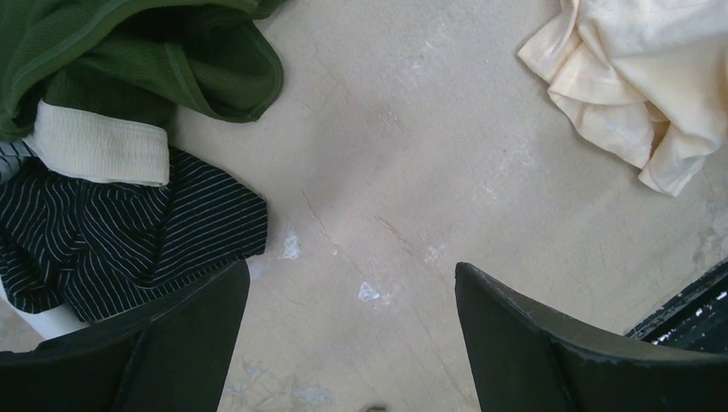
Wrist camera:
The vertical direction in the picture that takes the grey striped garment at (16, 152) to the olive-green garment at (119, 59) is up.
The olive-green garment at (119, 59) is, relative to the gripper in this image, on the left.
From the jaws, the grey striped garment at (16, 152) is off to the left as seen in the photo.
